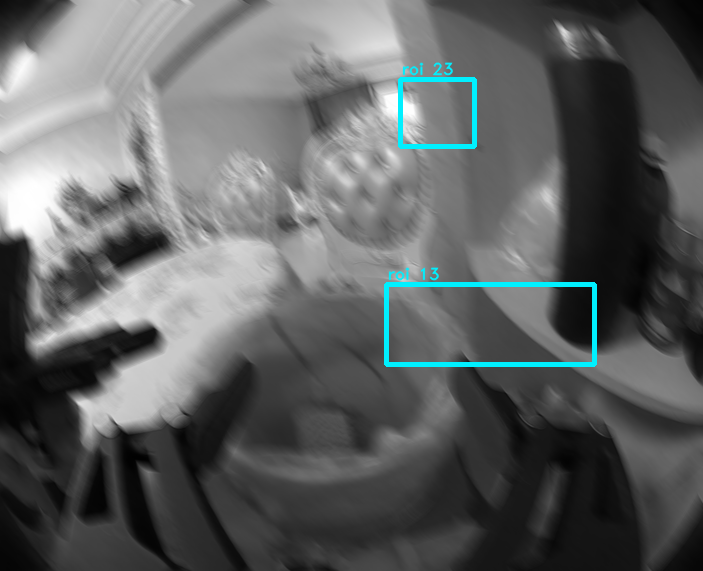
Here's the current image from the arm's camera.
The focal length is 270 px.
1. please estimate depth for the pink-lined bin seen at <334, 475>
4.8 inches
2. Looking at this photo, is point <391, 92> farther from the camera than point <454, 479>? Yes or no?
Yes
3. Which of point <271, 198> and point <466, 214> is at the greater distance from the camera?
Point <271, 198>
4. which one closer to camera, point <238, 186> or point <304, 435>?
Point <304, 435>
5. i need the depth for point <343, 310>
12.6 inches
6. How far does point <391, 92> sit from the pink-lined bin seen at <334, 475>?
223.3 inches
